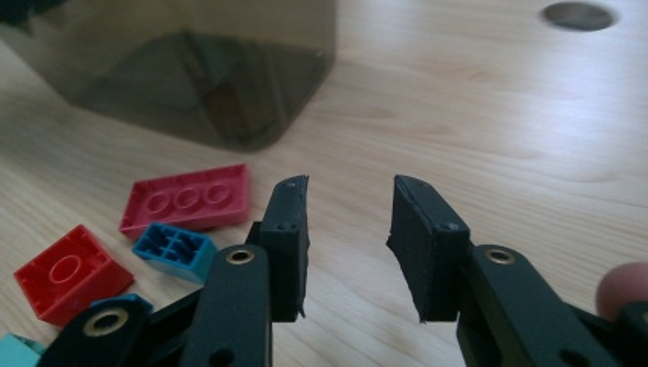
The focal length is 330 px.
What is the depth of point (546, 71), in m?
0.22
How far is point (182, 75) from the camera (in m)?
0.16
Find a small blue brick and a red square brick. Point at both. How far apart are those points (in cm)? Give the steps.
Small blue brick: at (174, 250), depth: about 15.4 cm
Red square brick: at (71, 274), depth: about 15.7 cm
Gap in the image plane: about 5.2 cm
Depth gap = 15.7 - 15.4 = 0.3 cm
Distance = sqrt(gap in the image plane^2 + depth gap^2) = sqrt(5.2^2 + 0.3^2) = 5.2 cm
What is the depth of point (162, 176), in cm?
20.1
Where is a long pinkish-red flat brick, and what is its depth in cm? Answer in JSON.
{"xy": [188, 198], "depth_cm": 17.9}
